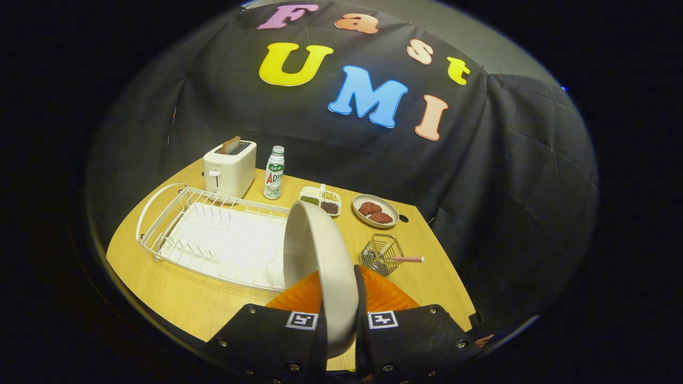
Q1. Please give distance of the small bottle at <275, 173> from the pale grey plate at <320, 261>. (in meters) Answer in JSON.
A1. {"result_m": 0.450}

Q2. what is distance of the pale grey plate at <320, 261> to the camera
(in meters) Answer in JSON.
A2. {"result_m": 0.095}

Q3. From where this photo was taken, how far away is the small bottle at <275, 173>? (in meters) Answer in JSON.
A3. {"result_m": 0.481}

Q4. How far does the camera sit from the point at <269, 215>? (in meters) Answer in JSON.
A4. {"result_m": 0.452}

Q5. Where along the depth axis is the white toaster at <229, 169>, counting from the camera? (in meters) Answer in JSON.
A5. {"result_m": 0.377}

